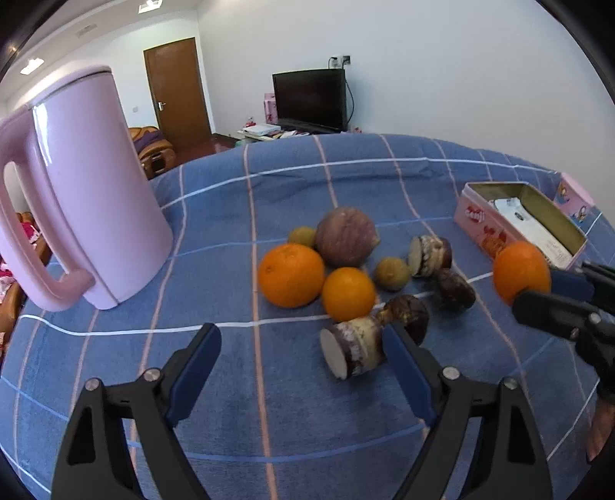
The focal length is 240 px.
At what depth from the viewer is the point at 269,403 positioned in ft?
0.391

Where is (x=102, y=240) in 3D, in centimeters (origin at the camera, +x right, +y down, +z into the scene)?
(-16.9, -1.9, 14.7)

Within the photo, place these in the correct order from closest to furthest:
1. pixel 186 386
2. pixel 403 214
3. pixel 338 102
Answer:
1. pixel 186 386
2. pixel 403 214
3. pixel 338 102

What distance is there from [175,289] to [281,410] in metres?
0.138

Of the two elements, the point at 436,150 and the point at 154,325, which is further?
the point at 436,150

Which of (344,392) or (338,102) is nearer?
(344,392)

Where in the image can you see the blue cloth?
(269, 403)

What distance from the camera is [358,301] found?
14.0cm

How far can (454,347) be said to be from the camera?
5.19 inches

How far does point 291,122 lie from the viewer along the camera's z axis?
5.554 ft

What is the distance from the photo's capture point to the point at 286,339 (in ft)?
0.491

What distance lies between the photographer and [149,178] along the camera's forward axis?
2398 mm

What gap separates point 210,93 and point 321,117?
2893 mm

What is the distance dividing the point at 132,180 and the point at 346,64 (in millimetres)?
1665

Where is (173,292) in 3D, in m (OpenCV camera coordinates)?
(-0.113, 0.026, 0.185)

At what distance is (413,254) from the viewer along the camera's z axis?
0.589 feet

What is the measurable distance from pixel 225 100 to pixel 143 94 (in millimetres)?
1479

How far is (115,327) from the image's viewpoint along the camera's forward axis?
15.9 centimetres
